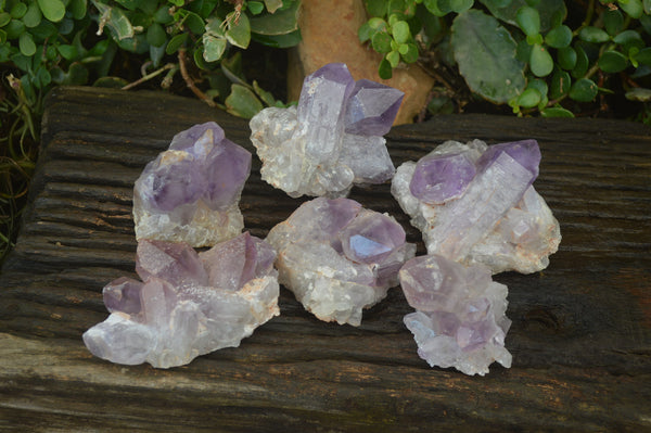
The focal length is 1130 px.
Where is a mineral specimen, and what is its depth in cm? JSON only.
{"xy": [186, 302], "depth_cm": 62.1}
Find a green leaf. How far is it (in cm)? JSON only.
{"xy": [486, 56], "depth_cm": 75.9}
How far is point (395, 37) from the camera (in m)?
0.727
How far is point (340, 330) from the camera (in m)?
0.651
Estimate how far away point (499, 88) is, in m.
0.759
